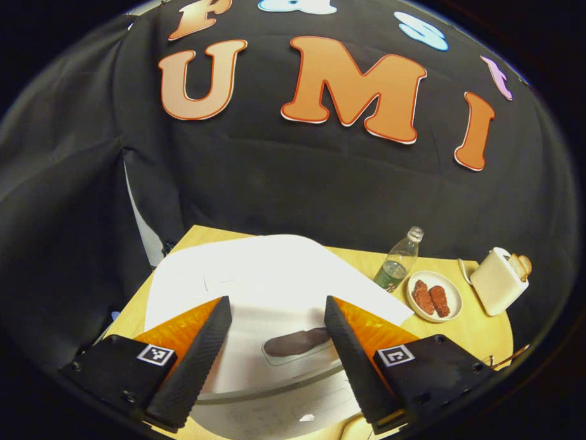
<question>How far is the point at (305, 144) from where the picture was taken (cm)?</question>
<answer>49.3 centimetres.</answer>
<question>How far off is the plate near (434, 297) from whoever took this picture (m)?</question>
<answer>0.412 metres.</answer>
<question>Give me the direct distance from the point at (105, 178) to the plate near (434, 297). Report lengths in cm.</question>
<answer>116.2 centimetres.</answer>
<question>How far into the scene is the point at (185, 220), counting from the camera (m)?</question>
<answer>0.836 metres.</answer>
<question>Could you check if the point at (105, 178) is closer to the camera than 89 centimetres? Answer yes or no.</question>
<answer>Yes.</answer>
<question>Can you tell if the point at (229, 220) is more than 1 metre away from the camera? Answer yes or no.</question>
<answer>No.</answer>
